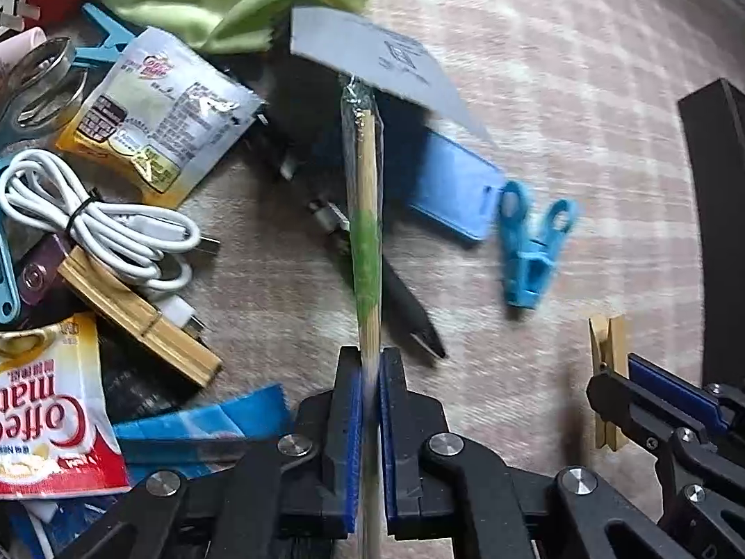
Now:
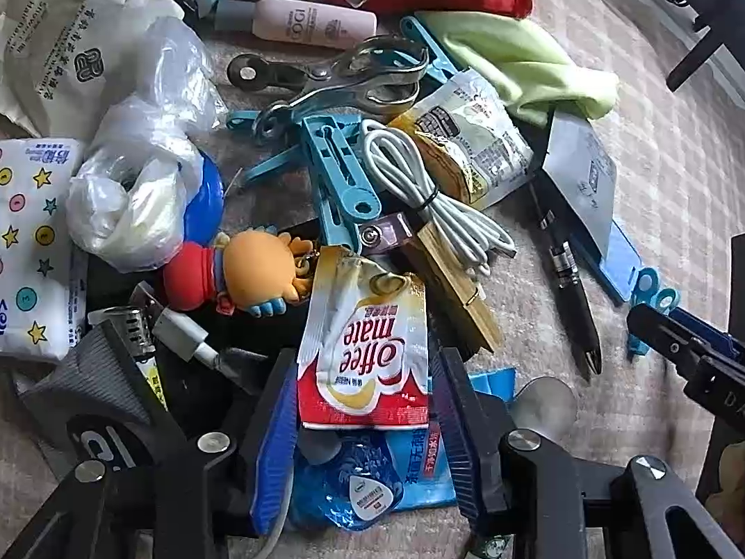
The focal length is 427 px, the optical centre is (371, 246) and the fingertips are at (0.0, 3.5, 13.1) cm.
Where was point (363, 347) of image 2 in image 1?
[20, 413]
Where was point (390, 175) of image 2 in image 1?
[25, 210]
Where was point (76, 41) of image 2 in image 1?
out of view
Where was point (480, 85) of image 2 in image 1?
[154, 43]
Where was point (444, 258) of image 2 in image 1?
[98, 286]
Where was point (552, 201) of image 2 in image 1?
[305, 141]
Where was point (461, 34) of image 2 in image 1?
out of view
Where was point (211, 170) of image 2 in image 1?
out of view
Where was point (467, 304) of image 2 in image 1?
[142, 335]
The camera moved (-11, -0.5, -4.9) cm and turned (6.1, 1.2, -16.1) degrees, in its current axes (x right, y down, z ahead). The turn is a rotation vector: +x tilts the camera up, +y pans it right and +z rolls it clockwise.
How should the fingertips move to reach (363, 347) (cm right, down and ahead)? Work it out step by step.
In image 1: (20, 413)
Lens distortion: too large to triangulate
Depth: about 12.3 cm
Right of the camera = (x - centre x) * depth / focal length = (363 - 371) * 12.3 / 427 = -0.2 cm
Down from the camera = (y - centre y) * depth / focal length = (347 - 246) * 12.3 / 427 = 2.9 cm
From the fingertips = (right, down, depth) - fingertips = (-0.2, 2.9, 12.3) - (0.0, 3.5, 13.1) = (-0.2, -0.6, -0.8) cm
Between the fingers? yes
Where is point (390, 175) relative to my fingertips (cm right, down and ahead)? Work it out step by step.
In image 1: (25, 210)
Lens distortion: too large to triangulate
Depth: about 15.2 cm
Right of the camera = (x - centre x) * depth / focal length = (390 - 371) * 15.2 / 427 = 0.7 cm
Down from the camera = (y - centre y) * depth / focal length = (175 - 246) * 15.2 / 427 = -2.5 cm
From the fingertips = (right, down, depth) - fingertips = (0.7, -2.5, 15.2) - (0.0, 3.5, 13.1) = (0.7, -6.0, 2.1) cm
Between the fingers? no
